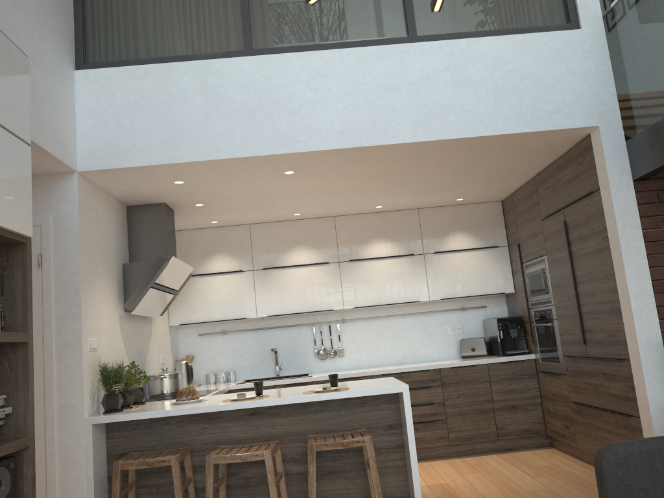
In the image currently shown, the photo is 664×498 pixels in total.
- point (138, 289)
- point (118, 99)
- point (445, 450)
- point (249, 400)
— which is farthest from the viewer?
point (445, 450)

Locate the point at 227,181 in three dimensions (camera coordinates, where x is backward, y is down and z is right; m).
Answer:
(-4.26, -0.50, -0.78)

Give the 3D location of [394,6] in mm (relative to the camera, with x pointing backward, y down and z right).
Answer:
(-3999, -1689, 435)

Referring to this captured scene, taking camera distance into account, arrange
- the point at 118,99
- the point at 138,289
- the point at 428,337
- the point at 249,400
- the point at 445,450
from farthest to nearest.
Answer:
the point at 428,337, the point at 445,450, the point at 138,289, the point at 118,99, the point at 249,400

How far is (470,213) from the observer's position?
5.87m

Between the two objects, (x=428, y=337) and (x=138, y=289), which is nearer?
(x=138, y=289)

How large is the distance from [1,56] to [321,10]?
232 cm

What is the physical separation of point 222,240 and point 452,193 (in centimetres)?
231

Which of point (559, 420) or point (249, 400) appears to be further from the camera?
point (559, 420)

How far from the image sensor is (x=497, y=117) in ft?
12.6

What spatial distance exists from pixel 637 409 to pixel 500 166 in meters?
2.01

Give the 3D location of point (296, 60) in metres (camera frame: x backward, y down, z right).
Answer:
(-3.87, -1.27, -0.24)

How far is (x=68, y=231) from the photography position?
3656mm

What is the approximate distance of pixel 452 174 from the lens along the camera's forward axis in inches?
184

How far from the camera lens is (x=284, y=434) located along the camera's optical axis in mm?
3703

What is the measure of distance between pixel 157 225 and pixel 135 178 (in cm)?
73

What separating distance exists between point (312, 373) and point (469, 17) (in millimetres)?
3537

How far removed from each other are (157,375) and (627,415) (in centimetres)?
344

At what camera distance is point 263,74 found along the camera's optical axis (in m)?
3.85

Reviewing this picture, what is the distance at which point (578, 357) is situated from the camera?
14.6ft

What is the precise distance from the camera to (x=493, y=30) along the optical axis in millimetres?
3957

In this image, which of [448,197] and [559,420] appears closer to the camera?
[559,420]

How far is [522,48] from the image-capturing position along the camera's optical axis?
392 centimetres
